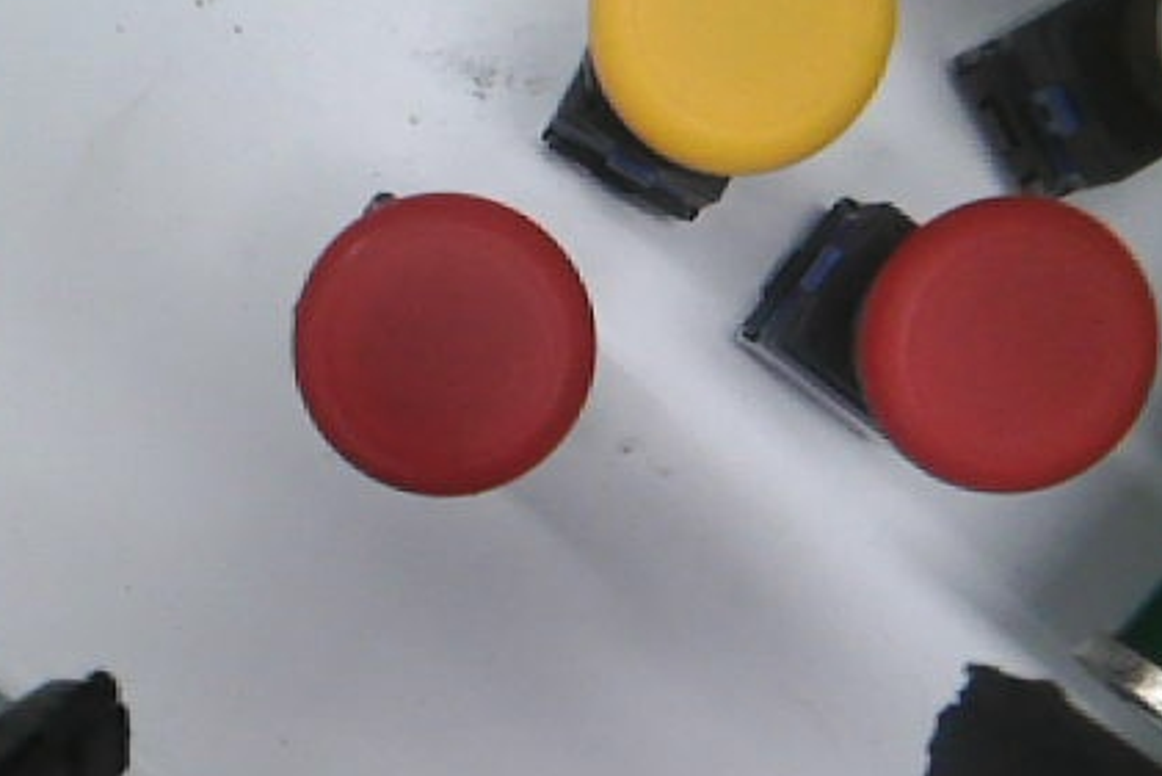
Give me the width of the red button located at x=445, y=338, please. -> 3.7 cm
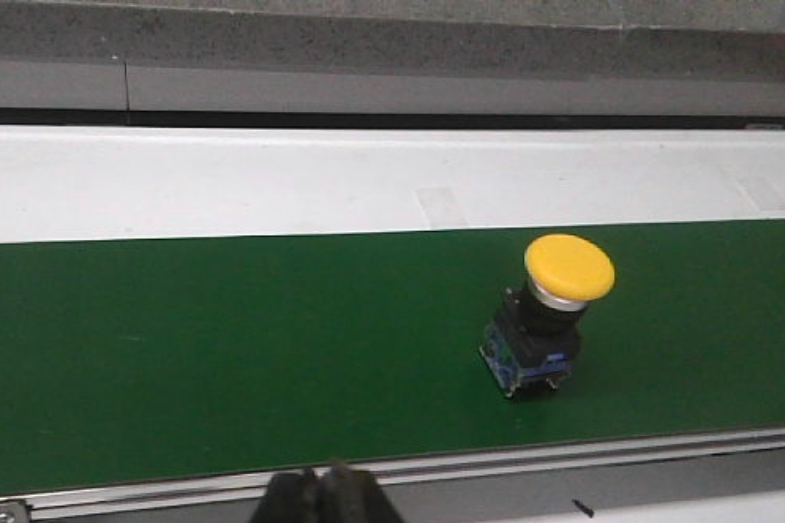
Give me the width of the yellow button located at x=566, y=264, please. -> 3.5 cm
